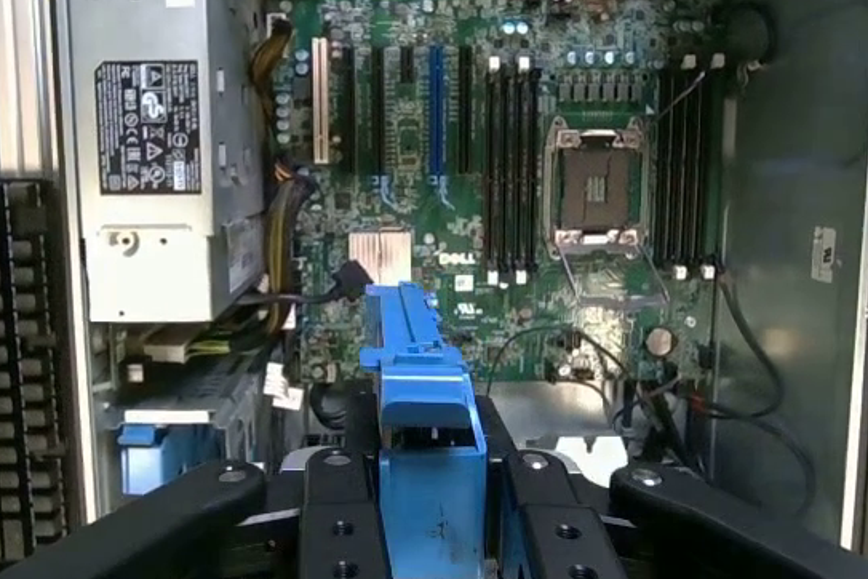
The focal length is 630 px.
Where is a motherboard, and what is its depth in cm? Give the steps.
Pixel: (497, 159)
Edge pixels: (306, 166), (712, 166)
Span in pixels = 712 - 306 = 406 px
Real span: about 29.5 cm
Depth = focal length * real span / span in pixels = 630 * 29.5 / 406 = 45.8 cm
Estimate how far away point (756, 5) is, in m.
0.410
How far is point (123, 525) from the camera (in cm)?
8.7
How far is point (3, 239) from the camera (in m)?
0.454
